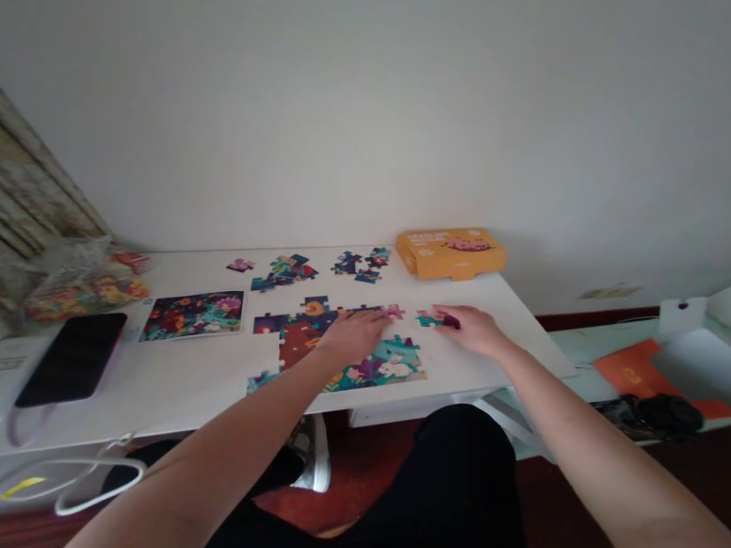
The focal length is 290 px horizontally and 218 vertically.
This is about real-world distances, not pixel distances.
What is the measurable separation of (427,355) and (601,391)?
21.12 inches

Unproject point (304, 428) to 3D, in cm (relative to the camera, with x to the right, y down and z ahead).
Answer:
(-19.0, 64.9, 94.9)

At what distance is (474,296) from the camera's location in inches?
24.07

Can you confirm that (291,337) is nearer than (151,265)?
Yes

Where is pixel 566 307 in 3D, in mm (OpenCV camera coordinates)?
(832, 187, 1197)

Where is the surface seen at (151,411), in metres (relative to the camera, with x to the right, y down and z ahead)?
(-0.281, 0.241, 0.400)

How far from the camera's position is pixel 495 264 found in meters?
0.68

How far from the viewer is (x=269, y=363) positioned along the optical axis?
47.4 centimetres

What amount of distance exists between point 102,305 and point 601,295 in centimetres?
161.6

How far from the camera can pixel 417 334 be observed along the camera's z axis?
1.759 ft

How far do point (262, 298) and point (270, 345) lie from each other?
0.434ft

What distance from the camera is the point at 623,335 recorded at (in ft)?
3.06

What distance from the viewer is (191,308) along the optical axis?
0.55 metres

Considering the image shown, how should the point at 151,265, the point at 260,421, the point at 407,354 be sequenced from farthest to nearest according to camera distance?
1. the point at 151,265
2. the point at 407,354
3. the point at 260,421

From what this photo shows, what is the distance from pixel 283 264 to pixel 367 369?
34.5 centimetres

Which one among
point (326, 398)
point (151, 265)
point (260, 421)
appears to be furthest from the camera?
point (151, 265)

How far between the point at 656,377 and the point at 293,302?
2.781 ft

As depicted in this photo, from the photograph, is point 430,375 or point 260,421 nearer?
point 260,421

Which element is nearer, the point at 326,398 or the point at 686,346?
the point at 326,398

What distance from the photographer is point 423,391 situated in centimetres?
46.2

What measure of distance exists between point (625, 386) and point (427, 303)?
58.7cm

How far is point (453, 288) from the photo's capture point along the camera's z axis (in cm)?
62.8

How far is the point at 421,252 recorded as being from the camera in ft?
2.09
